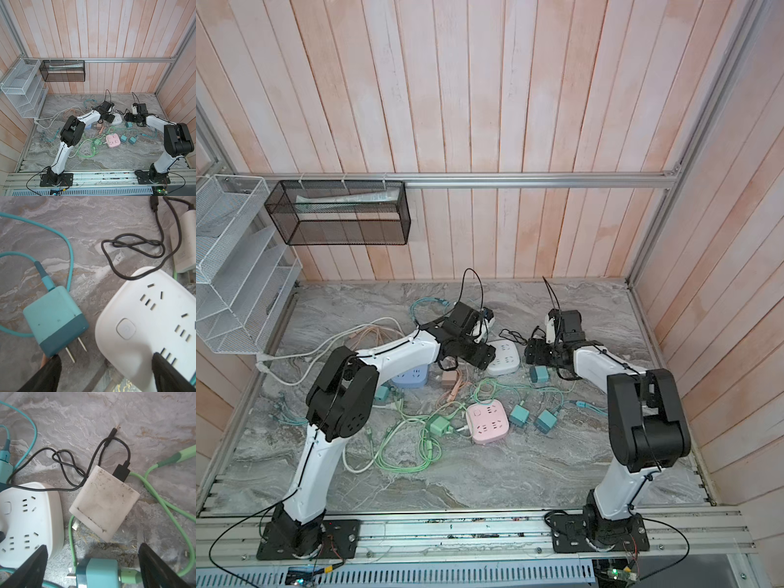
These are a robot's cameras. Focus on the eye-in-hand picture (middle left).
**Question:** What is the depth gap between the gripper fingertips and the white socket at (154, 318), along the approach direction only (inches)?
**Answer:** 0.8 inches or so.

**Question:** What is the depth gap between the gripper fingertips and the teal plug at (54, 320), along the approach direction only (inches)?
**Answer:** 0.5 inches or so.

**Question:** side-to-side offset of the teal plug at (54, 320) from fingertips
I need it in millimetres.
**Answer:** 43 millimetres left or so.

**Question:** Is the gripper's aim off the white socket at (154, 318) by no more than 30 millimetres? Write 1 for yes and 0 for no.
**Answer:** 0

